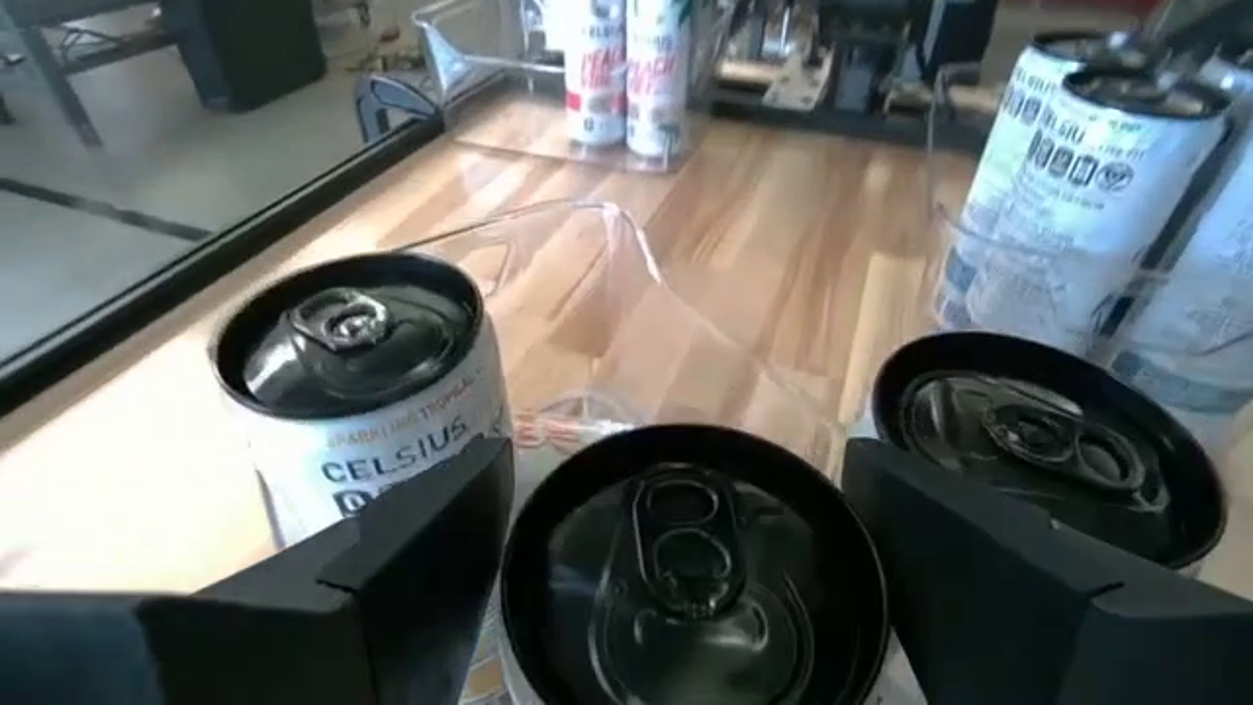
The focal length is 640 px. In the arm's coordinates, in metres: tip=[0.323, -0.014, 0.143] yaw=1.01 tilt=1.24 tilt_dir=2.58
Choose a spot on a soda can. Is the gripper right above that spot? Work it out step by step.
Soda can: pixel (674, 539)
Spot straight below the gripper: (688, 484)
Gap right in the picture ≈ -0.003 m
Gap up in the picture ≈ -0.010 m
Picture right, in the arm's axes = (cos(yaw), sin(yaw)) = (cos(1.01), sin(1.01)) = (0.532, 0.847)
Picture up, in the arm's axes = (-sin(yaw), cos(yaw)) = (-0.847, 0.532)
Move = gap right * picture right + gap up * picture up = -0.003 * (0.532, 0.847) + (-0.010) * (-0.847, 0.532) = (0.007, -0.008) m
Goal = tip + move = (0.323, -0.014) + (0.007, -0.008) = (0.330, -0.022) m
Length of the move = sqrt(0.007^2 + (-0.008)^2) = 0.011 m
Lined up (within 0.02 m)? 0.011 < 0.02, so yes
